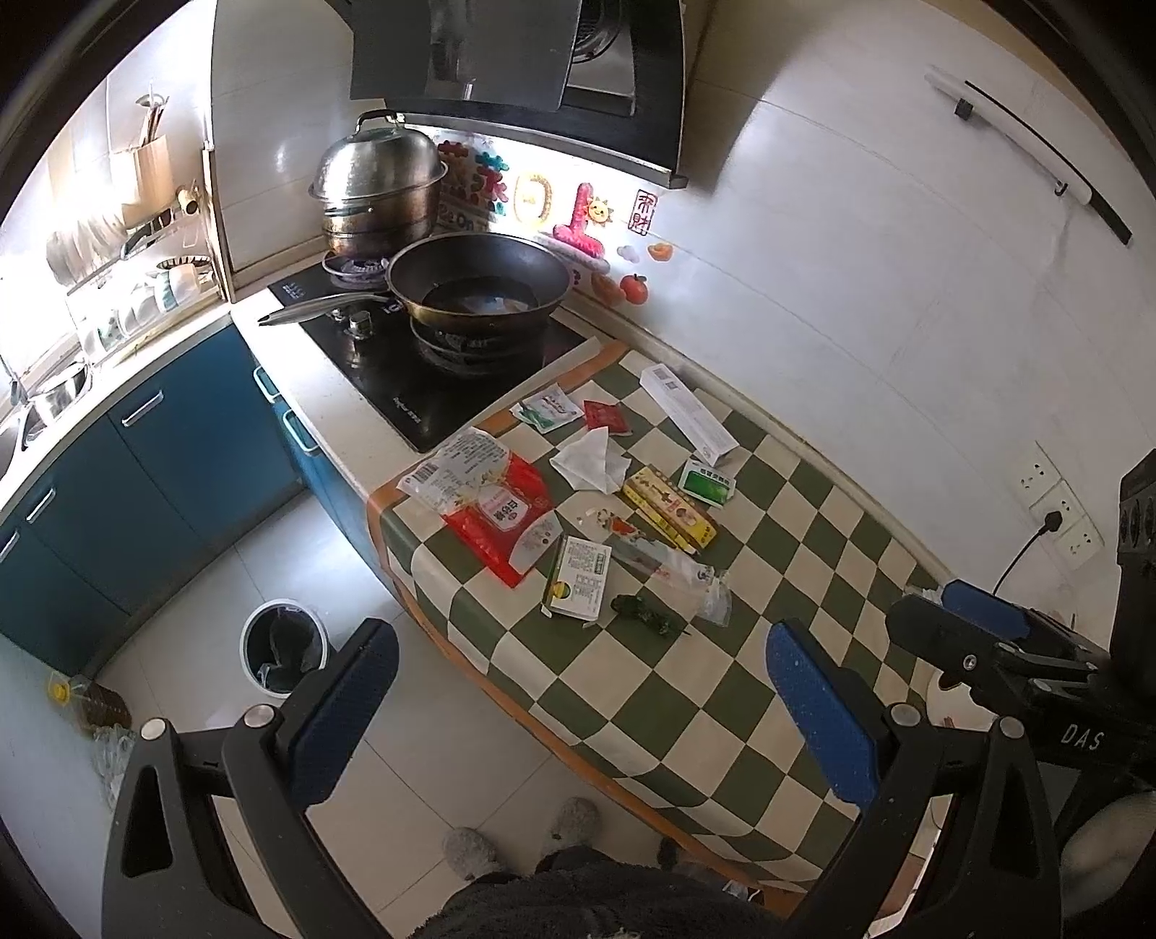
Side to side, the width of the colourful plastic wrapper located at (488, 493) is about 18.8cm.
In this photo, of the trash located at (592, 461) and the wok located at (463, 282), the one closer to the camera is the trash.
The distance separating the trash located at (592, 461) and the wok located at (463, 282) is roughly 43.1cm.
